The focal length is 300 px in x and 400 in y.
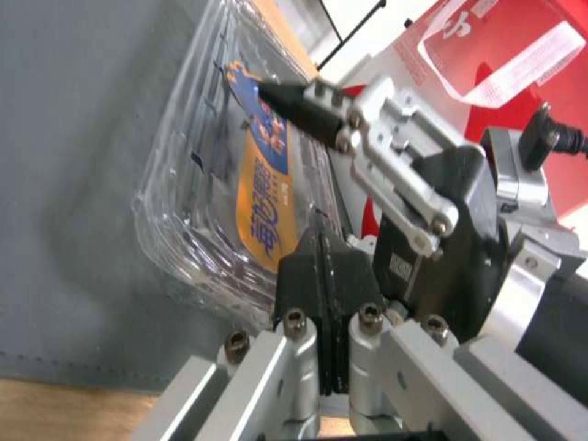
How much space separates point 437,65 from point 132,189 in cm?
35.8

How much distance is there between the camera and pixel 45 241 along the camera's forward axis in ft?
0.289

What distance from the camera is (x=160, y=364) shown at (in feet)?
0.342

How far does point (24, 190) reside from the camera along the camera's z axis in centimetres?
8.9

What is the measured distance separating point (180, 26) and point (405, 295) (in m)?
0.204

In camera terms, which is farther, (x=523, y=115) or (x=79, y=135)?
(x=523, y=115)

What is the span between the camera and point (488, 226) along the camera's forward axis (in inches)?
4.60

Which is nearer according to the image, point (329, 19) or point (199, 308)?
point (199, 308)

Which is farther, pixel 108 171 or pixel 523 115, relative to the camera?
pixel 523 115

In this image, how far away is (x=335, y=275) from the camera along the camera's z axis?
108 mm

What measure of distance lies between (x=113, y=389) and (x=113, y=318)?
0.017 meters

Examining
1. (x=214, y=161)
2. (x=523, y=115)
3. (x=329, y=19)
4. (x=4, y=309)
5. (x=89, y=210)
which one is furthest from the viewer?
(x=329, y=19)

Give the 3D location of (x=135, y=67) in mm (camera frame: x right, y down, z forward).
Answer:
(-83, -61, 155)

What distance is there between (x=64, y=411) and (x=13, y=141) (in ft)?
0.210

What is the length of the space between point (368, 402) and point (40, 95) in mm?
137

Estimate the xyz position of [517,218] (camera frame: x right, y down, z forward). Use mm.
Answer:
(98, -1, 130)

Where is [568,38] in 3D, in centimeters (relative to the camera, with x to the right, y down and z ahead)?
(24.3, -12.2, 26.2)

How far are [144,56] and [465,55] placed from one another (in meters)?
0.335

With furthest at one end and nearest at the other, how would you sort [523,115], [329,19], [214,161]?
[329,19] > [523,115] > [214,161]

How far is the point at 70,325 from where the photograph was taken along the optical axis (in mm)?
85

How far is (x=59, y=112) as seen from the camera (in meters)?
0.108

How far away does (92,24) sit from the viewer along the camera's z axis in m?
0.141

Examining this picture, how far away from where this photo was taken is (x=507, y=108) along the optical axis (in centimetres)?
29.8
